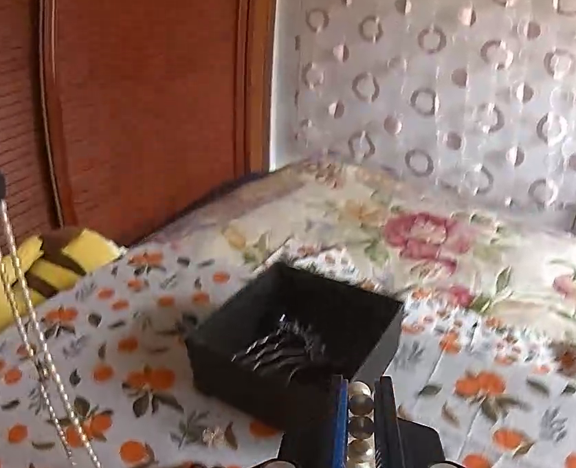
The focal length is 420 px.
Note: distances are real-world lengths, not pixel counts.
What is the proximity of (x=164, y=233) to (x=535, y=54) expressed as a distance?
173.7cm

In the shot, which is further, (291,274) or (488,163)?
(488,163)

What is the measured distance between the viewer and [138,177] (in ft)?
3.676

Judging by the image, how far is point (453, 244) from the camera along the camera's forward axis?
1105mm

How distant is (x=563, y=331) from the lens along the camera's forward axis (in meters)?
0.756

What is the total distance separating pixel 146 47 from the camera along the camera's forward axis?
1.012 metres

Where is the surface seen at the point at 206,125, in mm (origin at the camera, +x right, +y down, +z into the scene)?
(-266, -347, 1311)

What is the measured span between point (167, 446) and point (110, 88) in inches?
36.67

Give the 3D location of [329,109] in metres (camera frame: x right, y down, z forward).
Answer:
(0.213, -0.693, 2.281)

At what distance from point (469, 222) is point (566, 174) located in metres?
0.933

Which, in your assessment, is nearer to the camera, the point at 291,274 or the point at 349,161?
the point at 291,274

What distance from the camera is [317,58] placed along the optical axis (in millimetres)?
2200

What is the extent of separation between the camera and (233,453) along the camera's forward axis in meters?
0.269

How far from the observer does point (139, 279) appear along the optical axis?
0.479 m

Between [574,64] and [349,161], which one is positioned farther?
[349,161]

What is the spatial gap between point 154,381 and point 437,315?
0.654 metres

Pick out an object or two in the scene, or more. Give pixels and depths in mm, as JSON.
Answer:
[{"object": "black jewelry box", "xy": [295, 338], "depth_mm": 362}, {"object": "orange-print cloth", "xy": [570, 441], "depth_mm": 244}]

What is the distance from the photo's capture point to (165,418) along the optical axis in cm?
29.8
